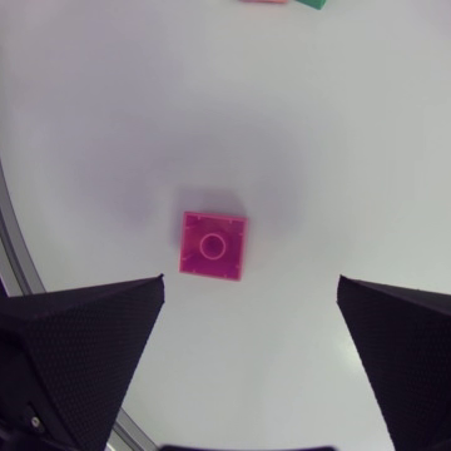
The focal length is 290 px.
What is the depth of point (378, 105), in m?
0.151
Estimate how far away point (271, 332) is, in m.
0.160
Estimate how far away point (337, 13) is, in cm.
15.0
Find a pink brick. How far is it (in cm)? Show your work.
Pixel: (213, 232)
Edges: (182, 242), (243, 249)
Size in pixels = sqrt((243 - 182)^2 + (249 - 242)^2) = 61 px
True size ≈ 3.1 cm
Distance = focal length * true size / size in pixels = 290 * 3.1 / 61 = 14.7 cm
